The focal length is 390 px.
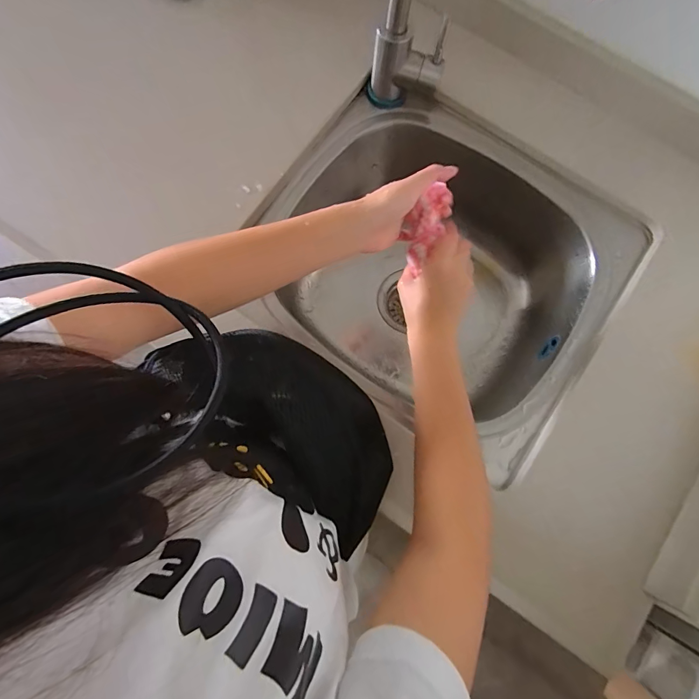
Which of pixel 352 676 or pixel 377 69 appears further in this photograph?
pixel 377 69

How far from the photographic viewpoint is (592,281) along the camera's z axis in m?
0.49

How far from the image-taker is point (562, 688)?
3.692 ft

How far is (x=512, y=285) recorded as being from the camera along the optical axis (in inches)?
23.67

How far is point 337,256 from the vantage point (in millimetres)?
364

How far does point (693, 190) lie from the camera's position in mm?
500

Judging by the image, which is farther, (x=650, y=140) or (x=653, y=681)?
(x=653, y=681)

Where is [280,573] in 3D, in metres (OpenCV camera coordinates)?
(-0.035, 0.115, 0.202)

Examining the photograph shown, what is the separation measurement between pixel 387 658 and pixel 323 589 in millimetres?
46

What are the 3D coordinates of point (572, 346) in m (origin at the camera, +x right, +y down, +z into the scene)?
(0.266, -0.004, 0.471)

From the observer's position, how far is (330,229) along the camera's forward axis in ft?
1.14

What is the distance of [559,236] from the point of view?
539 millimetres

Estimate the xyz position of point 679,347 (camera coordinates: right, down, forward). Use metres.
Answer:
(0.401, -0.002, 0.479)

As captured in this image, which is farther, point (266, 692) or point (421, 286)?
point (421, 286)

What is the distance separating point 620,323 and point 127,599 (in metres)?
0.58

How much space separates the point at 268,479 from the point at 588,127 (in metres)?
0.57

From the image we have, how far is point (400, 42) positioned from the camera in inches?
17.29

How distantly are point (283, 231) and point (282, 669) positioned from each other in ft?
0.95

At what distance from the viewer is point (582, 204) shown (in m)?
0.51

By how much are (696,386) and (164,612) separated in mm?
569

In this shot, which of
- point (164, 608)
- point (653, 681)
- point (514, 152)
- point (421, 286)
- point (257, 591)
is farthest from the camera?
point (653, 681)

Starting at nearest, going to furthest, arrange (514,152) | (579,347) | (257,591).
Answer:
(257,591) < (579,347) < (514,152)

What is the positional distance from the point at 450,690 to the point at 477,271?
21.72 inches
